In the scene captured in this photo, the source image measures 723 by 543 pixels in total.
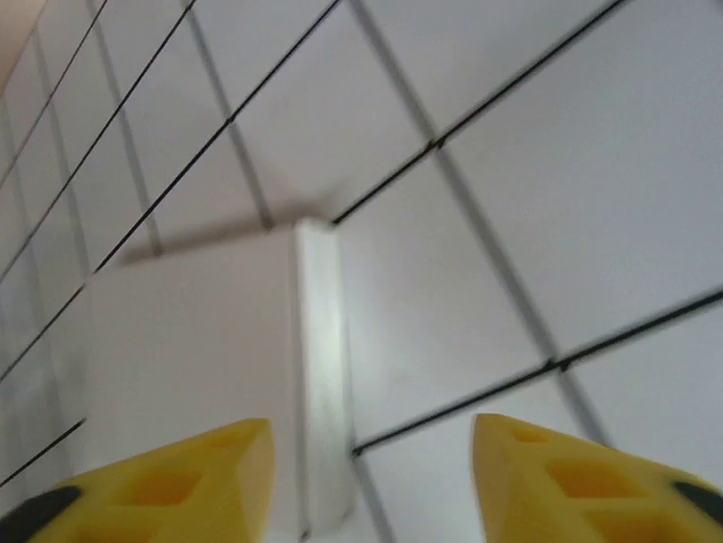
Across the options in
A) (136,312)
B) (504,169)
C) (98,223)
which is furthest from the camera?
(98,223)

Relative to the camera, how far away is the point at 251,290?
0.737 feet

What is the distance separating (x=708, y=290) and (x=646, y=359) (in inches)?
1.08

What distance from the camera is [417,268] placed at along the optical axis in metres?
0.19

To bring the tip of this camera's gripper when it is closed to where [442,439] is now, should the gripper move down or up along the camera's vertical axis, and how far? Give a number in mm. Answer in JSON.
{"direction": "down", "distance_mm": 32}

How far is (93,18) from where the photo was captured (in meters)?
0.38

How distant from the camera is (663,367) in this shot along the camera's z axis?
139 mm

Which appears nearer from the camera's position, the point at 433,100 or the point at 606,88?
the point at 606,88

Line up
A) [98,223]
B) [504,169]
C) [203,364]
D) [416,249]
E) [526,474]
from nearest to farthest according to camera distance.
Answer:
[526,474]
[504,169]
[416,249]
[203,364]
[98,223]

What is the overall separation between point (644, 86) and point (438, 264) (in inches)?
3.65

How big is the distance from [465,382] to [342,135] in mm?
129

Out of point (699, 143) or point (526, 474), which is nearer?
point (526, 474)

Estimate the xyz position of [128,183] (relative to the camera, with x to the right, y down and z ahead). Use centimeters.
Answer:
(-17.5, -6.9, 33.4)

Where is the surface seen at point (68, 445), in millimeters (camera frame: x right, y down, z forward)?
(-245, 141, 369)

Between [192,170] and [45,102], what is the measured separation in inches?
10.51

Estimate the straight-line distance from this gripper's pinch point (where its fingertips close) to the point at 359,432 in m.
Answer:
0.12

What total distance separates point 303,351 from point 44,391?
335mm

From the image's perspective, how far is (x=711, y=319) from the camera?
0.435 ft

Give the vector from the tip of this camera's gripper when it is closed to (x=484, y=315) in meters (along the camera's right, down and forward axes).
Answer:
(0.046, -0.019, 0.080)

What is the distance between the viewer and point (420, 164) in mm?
192

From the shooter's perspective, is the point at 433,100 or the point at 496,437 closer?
the point at 496,437

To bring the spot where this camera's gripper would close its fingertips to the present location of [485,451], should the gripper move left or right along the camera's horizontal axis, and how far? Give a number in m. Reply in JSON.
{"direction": "right", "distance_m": 0.022}

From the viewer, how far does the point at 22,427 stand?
42.8cm

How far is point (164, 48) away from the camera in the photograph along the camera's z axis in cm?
31.5

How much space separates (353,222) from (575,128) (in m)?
0.10

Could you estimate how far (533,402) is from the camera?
161 millimetres

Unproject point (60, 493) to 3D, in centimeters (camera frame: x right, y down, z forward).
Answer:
(-4.3, 3.1, 6.3)
